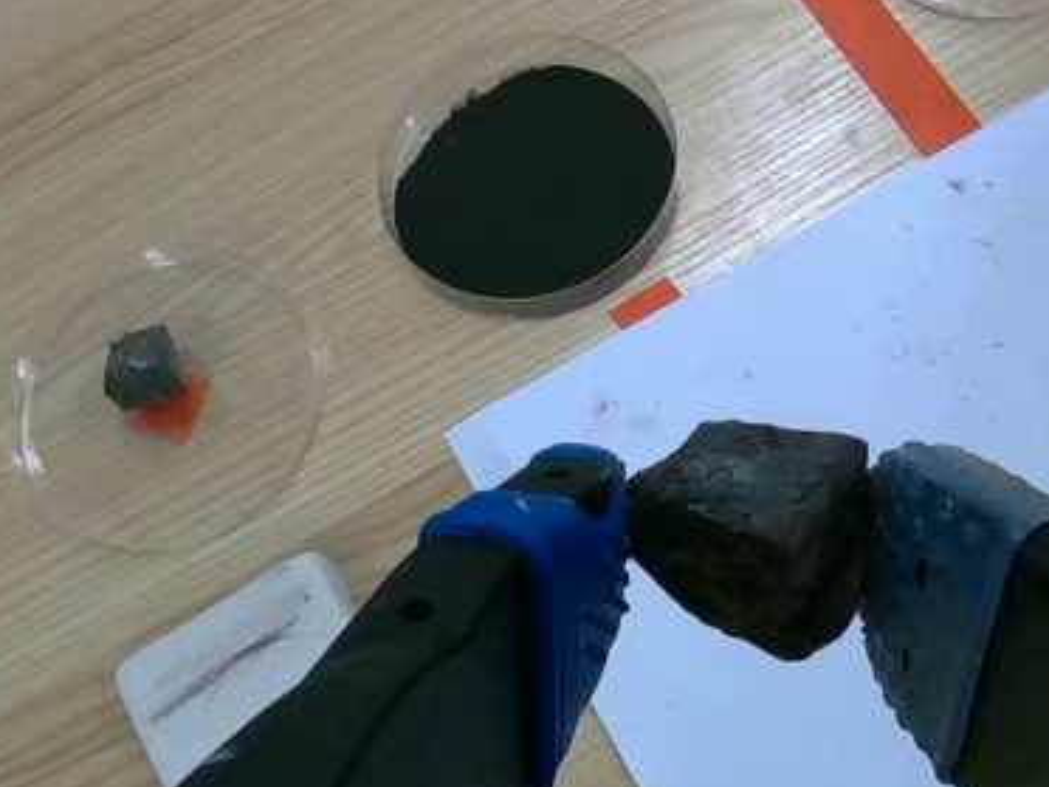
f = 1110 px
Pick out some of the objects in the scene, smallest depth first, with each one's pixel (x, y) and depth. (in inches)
red object: [658, 294], 12.5 in
clear petri dish: [503, 280], 12.5 in
red object: [176, 418], 12.6 in
clear petri dish: [255, 365], 12.7 in
black powder: [537, 184], 12.9 in

